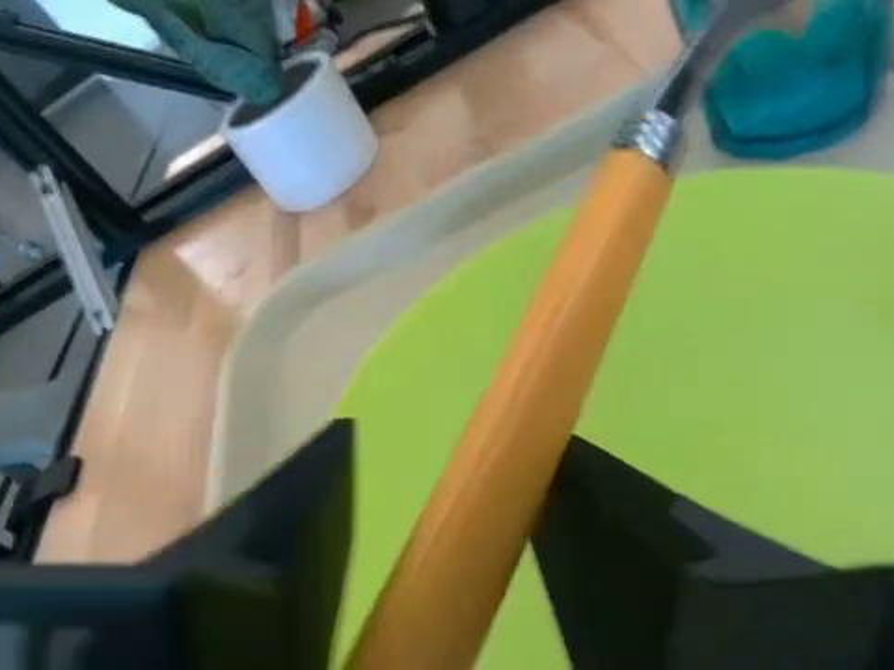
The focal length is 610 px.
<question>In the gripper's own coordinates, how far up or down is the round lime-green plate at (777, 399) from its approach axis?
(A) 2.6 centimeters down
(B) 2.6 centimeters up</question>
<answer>(A)</answer>
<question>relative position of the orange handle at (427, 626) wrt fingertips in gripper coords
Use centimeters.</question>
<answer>0.4 centimeters to the left, 0.3 centimeters down, 3.9 centimeters back.</answer>
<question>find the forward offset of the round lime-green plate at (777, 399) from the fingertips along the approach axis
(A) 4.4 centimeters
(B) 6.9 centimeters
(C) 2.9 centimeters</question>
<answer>(B)</answer>
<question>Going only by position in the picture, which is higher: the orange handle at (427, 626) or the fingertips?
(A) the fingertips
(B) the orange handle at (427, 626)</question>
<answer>(A)</answer>
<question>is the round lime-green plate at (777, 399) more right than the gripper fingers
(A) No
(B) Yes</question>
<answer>(B)</answer>
